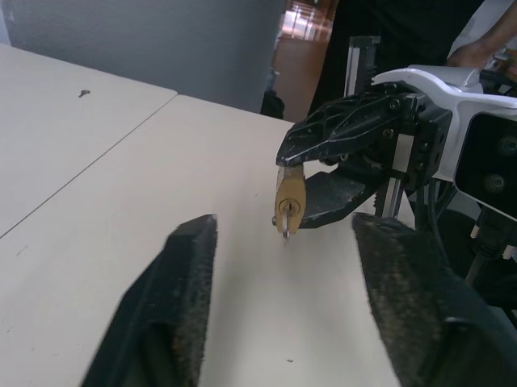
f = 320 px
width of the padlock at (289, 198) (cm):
1
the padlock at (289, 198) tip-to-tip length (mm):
26
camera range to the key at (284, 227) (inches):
5
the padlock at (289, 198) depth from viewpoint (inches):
4
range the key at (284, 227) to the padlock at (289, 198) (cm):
1
